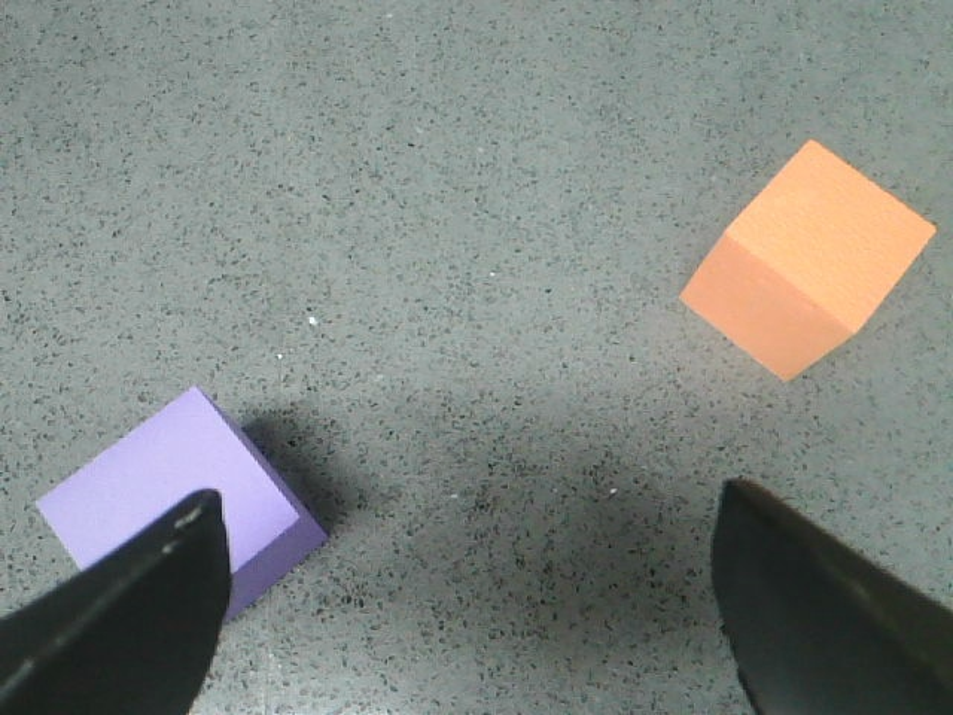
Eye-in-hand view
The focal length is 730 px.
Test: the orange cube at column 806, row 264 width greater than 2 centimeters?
Yep.
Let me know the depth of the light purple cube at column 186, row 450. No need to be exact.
24 centimeters.
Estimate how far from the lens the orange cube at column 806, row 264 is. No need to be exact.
28 centimeters.
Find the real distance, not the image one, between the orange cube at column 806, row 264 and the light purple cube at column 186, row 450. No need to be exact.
23 centimeters.
